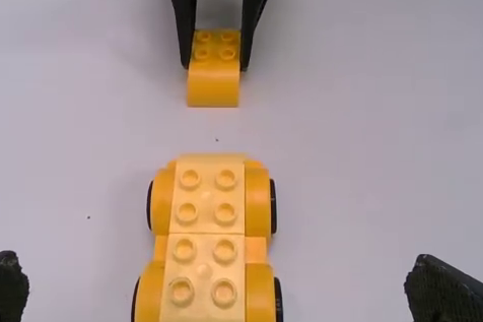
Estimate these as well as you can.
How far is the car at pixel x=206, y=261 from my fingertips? 6 cm
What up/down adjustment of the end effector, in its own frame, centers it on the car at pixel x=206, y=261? 4 cm down
